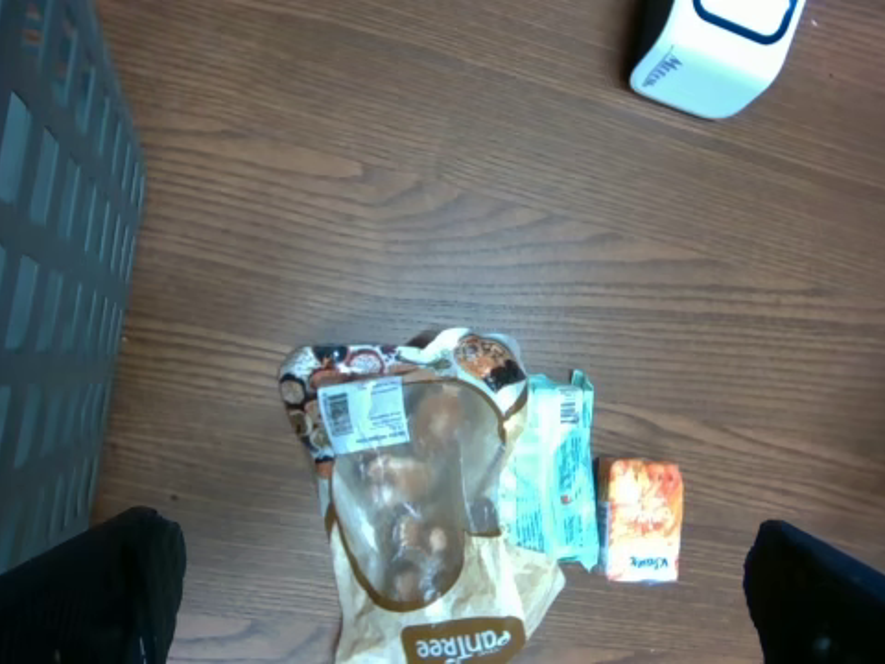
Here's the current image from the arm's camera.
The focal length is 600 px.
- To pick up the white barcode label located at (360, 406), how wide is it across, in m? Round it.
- Somewhere near 0.05 m.
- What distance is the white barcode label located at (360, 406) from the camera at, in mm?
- Somewhere near 341 mm.
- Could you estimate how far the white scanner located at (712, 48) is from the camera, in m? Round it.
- Looks like 0.38 m.
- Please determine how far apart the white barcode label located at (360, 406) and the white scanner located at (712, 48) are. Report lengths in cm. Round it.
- approx 32 cm
